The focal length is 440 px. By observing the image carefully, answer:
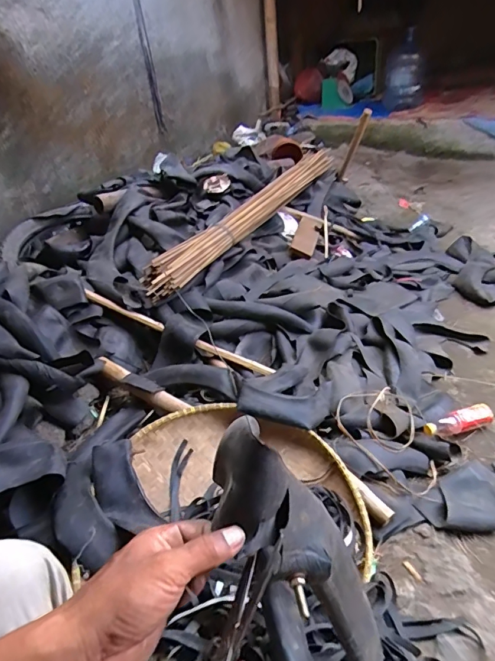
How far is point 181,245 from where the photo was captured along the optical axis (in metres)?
1.354

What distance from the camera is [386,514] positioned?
89.5cm

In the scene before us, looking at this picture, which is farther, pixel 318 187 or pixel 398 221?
pixel 398 221

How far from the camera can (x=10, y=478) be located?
33.22 inches

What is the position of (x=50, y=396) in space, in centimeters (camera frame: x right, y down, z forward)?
(-47.0, 15.7, 104.0)

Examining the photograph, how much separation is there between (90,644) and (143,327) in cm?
102.0

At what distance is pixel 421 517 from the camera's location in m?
0.922

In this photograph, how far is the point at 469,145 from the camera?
8.054ft

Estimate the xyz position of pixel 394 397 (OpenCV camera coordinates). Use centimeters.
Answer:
(38.9, 17.6, 115.6)

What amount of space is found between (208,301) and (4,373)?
0.569 meters

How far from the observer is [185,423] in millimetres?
1005

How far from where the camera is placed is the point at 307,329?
4.294 feet

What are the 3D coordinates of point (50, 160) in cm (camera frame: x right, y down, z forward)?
(-73.2, -63.1, 162.0)

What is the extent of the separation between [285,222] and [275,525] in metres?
1.478

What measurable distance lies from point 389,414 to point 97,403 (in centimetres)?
74.4

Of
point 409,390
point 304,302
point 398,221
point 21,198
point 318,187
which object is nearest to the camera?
point 409,390

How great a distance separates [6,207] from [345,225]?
1.256 meters

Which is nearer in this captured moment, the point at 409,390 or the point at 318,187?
the point at 409,390

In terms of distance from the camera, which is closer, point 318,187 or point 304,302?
point 304,302

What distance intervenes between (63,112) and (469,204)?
1847mm

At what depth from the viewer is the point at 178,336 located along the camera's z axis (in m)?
1.193

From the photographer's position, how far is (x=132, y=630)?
0.951ft

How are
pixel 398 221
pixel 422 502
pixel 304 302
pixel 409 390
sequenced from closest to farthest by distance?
pixel 422 502 < pixel 409 390 < pixel 304 302 < pixel 398 221
